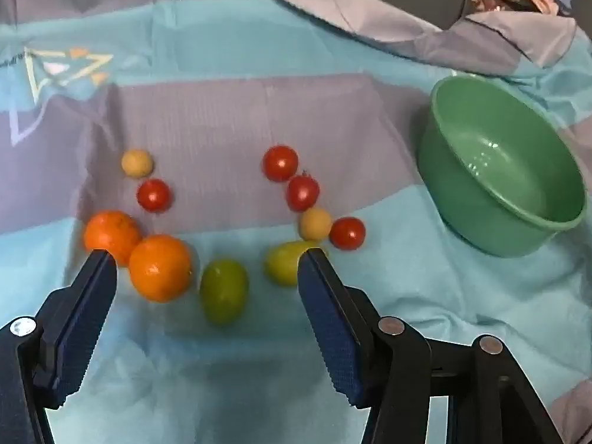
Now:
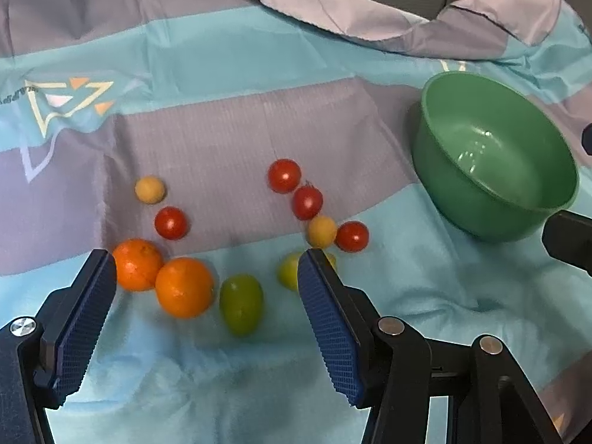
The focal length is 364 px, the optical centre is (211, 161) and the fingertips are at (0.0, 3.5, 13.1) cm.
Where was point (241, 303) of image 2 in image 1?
[225, 291]
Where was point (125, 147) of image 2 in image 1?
[115, 117]
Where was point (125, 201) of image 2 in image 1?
[108, 172]
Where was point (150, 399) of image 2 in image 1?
[106, 385]
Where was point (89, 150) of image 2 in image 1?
[78, 116]
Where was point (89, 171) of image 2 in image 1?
[75, 138]
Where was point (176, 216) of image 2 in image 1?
[160, 189]
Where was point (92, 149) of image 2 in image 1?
[82, 116]
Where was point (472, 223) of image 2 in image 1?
[474, 232]
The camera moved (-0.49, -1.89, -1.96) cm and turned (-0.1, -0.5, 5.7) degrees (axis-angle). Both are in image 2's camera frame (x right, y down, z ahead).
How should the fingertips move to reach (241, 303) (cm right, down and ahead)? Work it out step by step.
Match in image 1: (225, 291)
Lens distortion: too large to triangulate
Depth by eye ≈ 23.8 cm
Right of the camera ≈ 2.1 cm
Down from the camera ≈ 9.9 cm
From the fingertips = (right, down, depth) − fingertips = (2.1, 9.9, 23.8) − (0.0, 3.5, 13.1) = (2.1, 6.4, 10.7) cm
Between the fingers? no
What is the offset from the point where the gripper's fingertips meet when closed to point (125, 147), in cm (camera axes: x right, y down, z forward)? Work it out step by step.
Match in image 1: (115, 117)
Lens distortion: small
Without the rotation = (115, 117) rotated by (0.1, 0.5, -5.7) degrees = (114, 126)
Parallax in y = 126 − 147 = -21 px
Pixels from centre = 126 − 161 = -35 px
Depth = (focal length × move down − pixels from centre × move ahead) / parallax = (364 × (-1.89) − (-35) × (-1.96)) / (-21) = (-687.96 − 68.6) / (-21) = -756.56 / (-21) = 36.0 cm
Right of the camera ≈ -8.7 cm
Down from the camera ≈ -1.4 cm
From the fingertips = (right, down, depth) − fingertips = (-8.7, -1.4, 36.0) − (0.0, 3.5, 13.1) = (-8.7, -4.9, 22.9) cm
Between the fingers? no
